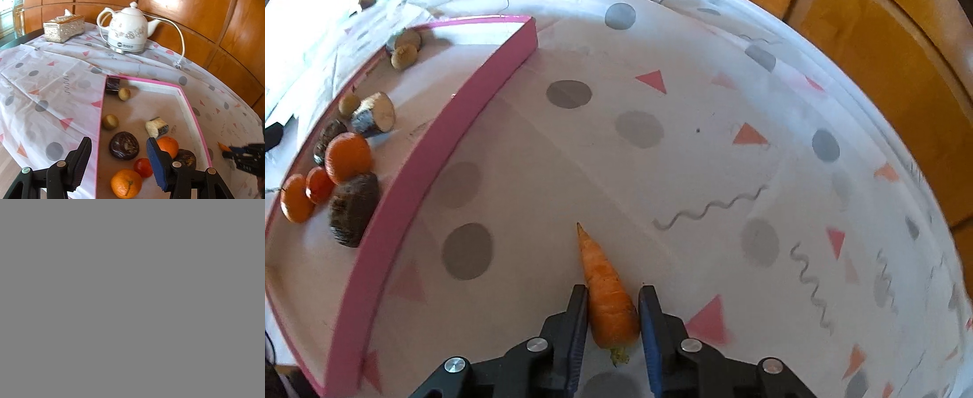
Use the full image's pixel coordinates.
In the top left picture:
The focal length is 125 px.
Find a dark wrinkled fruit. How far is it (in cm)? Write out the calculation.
Position in the image: (124, 145)
Edges: (109, 145), (139, 145)
Size in the image = 139 − 109 = 30 px
Real size ≈ 4.3 cm
Depth = focal length × real size ÷ size in the image = 125 × 4.3 ÷ 30 = 17.9 cm
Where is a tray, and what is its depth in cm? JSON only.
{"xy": [167, 105], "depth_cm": 26.8}
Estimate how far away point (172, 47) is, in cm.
46.3
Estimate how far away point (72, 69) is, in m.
0.308
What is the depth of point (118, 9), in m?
0.455
